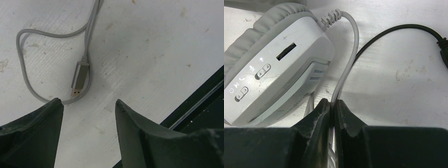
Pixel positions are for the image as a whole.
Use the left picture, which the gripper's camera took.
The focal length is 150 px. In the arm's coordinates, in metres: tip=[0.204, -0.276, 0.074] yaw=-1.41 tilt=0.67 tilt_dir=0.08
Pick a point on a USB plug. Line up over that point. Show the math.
USB plug: at (80, 76)
Going straight down, the gripper lands at: (86, 86)
Offset right in the image ~ -0.009 m
Offset up in the image ~ 0.016 m
Image right, in the arm's axes = (cos(yaw), sin(yaw)) = (cos(-1.41), sin(-1.41)) = (0.160, -0.987)
Image up, in the arm's axes = (-sin(yaw), cos(yaw)) = (0.987, 0.160)
Move = offset right * image right + offset up * image up = -0.009 * (0.160, -0.987) + 0.016 * (0.987, 0.160) = (0.014, 0.011) m
New position = tip + move = (0.204, -0.276) + (0.014, 0.011) = (0.218, -0.265) m
Length of the move = sqrt(0.014**2 + 0.011**2) = 0.018 m
Lined up before the move (within 0.02 m)? 0.018 < 0.02, so yes
